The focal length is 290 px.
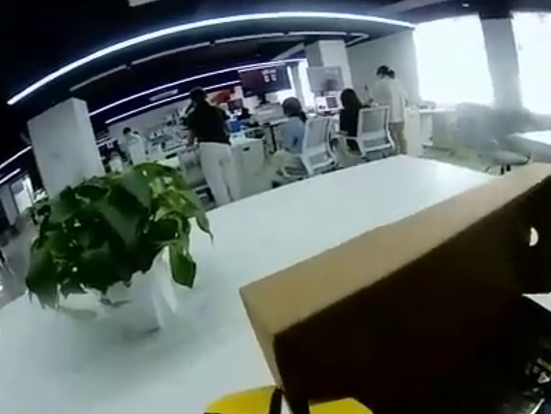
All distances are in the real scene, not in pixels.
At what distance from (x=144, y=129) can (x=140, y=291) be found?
6407 millimetres

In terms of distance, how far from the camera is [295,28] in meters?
4.676

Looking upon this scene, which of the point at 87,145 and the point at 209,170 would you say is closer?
the point at 209,170

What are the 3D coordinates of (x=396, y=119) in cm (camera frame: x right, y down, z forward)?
(146.8, -112.9, 326.0)

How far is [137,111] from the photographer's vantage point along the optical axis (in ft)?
18.950

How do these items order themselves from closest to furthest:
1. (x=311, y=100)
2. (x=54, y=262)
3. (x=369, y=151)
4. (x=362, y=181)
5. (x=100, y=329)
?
(x=54, y=262) < (x=100, y=329) < (x=362, y=181) < (x=369, y=151) < (x=311, y=100)

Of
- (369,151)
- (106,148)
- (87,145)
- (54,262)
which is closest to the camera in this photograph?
(54,262)

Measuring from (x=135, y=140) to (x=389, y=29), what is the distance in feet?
17.829

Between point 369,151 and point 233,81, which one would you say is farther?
point 233,81

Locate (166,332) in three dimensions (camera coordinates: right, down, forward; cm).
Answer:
(-20.0, 21.8, 45.8)

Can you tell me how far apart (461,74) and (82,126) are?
6.707 m

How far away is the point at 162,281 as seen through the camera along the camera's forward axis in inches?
19.15

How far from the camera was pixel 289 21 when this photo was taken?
432.4cm

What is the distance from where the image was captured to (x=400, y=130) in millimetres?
3363

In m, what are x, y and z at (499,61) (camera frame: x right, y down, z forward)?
(3.339, -2.484, 3.051)

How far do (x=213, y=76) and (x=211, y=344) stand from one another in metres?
6.569

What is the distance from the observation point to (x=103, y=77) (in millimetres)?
4276

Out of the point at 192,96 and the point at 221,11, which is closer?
the point at 192,96

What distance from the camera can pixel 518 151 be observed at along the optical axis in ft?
6.265

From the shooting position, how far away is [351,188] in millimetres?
957

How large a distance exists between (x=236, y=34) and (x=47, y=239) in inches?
206.21

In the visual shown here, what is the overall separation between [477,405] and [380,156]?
3218 millimetres

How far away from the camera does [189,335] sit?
0.440 metres
